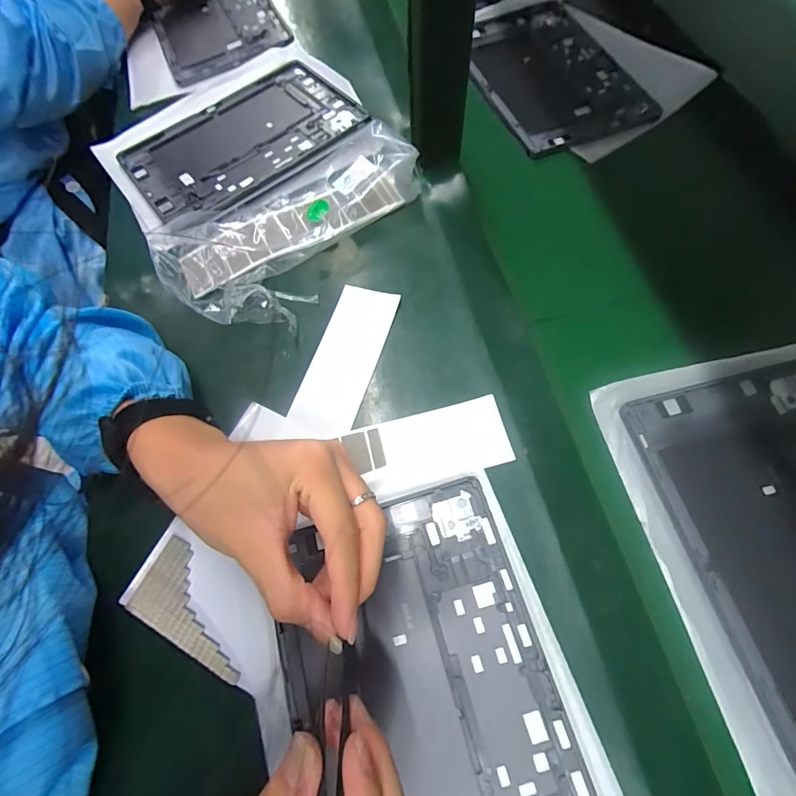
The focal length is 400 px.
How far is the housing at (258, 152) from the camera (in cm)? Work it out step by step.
Edges: (143, 197), (340, 93)
True span ≈ 26.0 cm
Apparent span = √((340 - 143)² + (197 - 93)²) = 223 px
Distance = focal length × true span / apparent span = 400 × 26.0 / 223 = 46.6 cm
